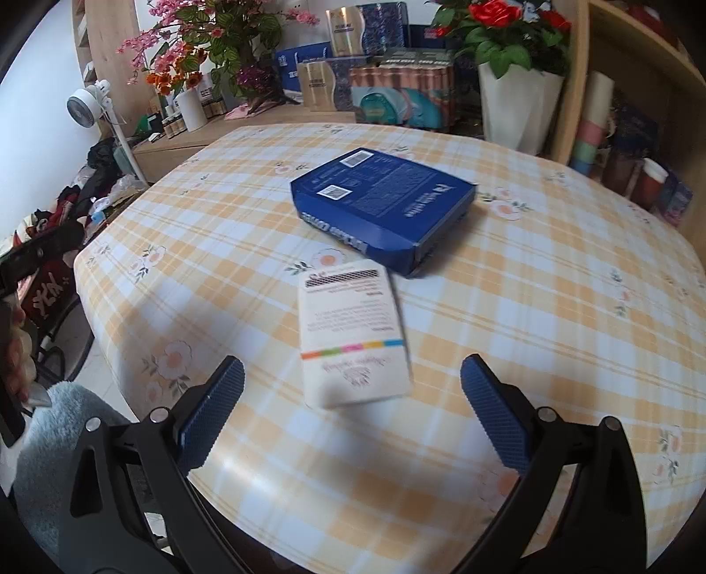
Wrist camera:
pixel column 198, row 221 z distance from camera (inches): 12
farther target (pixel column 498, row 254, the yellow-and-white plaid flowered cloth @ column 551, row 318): pixel column 498, row 254
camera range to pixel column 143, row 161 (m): 1.08
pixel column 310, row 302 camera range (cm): 20
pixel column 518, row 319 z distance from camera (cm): 19
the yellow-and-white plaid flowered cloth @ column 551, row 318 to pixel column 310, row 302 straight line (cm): 20
